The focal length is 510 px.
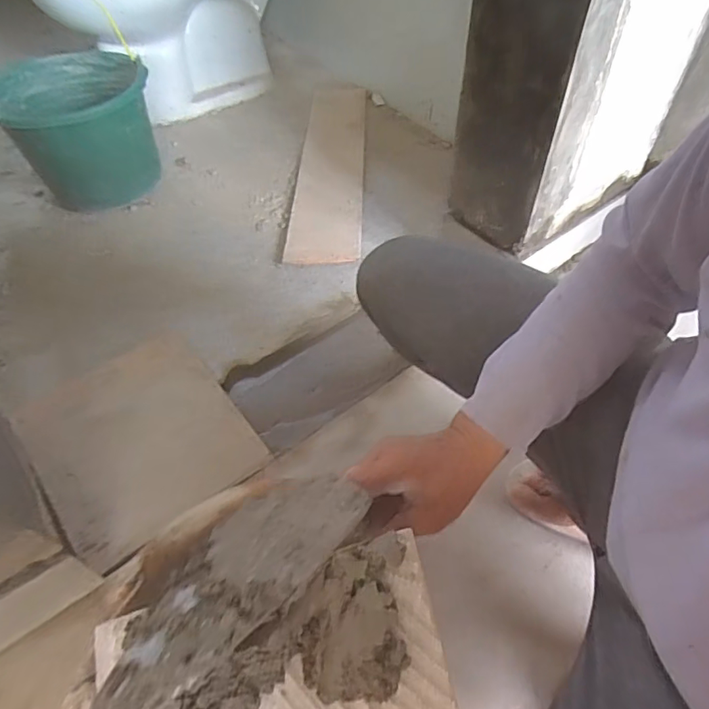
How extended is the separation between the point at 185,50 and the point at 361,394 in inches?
35.76

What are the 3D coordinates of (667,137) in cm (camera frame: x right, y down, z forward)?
(55.5, -38.5, 81.2)

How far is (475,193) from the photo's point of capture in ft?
2.573

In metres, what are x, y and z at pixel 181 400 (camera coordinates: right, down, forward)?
(-0.253, 0.062, 0.804)

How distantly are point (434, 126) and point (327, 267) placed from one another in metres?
0.589

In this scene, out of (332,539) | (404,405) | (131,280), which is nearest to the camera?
(332,539)

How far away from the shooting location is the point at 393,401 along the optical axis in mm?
779

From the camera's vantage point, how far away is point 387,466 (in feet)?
1.272

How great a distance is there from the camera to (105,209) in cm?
104.6

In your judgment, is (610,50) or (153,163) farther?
(153,163)

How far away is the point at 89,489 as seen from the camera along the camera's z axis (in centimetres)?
73.9

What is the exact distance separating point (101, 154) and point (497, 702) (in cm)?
102.0

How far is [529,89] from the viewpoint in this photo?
0.600m

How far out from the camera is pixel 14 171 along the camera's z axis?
1.099 metres

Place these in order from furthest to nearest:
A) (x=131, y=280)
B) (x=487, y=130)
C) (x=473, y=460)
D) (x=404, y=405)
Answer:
(x=131, y=280) → (x=404, y=405) → (x=487, y=130) → (x=473, y=460)

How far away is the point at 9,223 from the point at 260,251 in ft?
1.550

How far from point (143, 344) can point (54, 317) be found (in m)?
0.172

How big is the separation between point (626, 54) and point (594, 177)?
21.6cm

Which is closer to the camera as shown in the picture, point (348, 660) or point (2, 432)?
point (348, 660)

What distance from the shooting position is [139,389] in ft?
2.653

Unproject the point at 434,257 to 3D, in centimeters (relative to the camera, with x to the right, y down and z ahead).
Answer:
(8.7, -10.5, 52.9)

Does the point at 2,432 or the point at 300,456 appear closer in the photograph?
the point at 2,432

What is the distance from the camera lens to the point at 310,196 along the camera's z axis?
1057 mm
